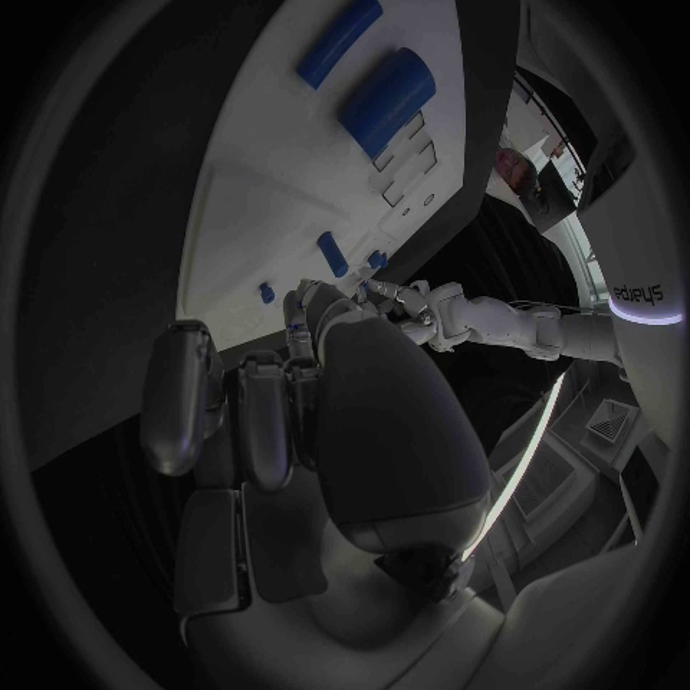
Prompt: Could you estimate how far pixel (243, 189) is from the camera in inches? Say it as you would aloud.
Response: four inches

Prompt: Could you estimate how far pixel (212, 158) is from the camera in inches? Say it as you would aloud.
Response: three inches

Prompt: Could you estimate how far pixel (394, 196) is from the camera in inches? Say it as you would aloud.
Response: seven inches

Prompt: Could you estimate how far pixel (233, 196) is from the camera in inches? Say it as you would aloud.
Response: four inches

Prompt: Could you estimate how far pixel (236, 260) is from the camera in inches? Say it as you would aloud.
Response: five inches

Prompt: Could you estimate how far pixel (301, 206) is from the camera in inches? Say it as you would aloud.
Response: five inches

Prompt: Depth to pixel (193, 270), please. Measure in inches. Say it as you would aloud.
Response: four inches

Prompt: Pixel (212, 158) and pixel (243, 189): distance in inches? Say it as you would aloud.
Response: one inch

